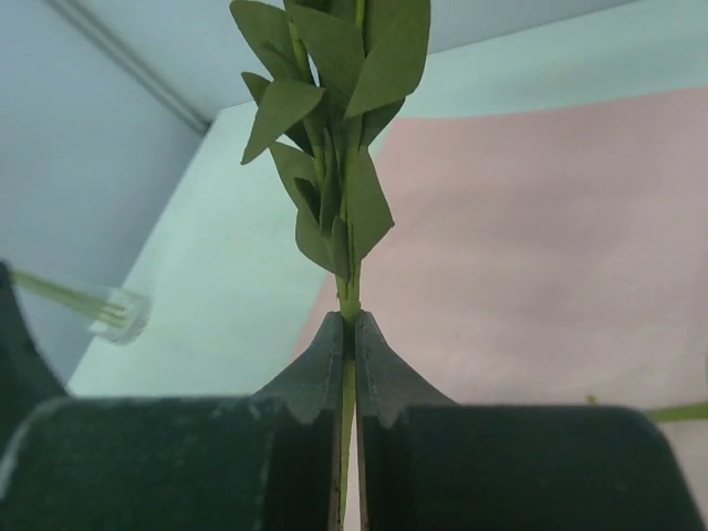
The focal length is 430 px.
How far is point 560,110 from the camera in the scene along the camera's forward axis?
0.349 m

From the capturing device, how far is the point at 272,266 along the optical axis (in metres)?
0.459

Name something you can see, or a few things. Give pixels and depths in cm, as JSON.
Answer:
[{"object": "stem", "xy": [350, 301], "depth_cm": 13.4}, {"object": "vase", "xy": [120, 313], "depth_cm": 52.9}]

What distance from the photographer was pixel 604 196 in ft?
0.967

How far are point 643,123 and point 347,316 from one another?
0.963 feet

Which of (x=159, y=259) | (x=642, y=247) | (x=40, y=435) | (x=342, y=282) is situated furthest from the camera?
(x=159, y=259)

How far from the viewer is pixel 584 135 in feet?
1.070

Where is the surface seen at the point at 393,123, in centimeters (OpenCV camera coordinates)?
(4.0, -15.7, 45.8)

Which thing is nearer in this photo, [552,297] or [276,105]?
[276,105]

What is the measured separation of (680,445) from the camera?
213 millimetres

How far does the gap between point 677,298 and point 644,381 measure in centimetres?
5.2

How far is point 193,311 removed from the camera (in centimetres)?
50.0

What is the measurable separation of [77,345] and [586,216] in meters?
0.695

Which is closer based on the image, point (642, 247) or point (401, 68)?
point (401, 68)

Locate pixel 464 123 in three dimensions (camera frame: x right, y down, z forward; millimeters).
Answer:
(101, -138, 401)

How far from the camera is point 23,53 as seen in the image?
22.60 inches

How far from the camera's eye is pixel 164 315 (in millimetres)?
529

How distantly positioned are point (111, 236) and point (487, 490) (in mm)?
760
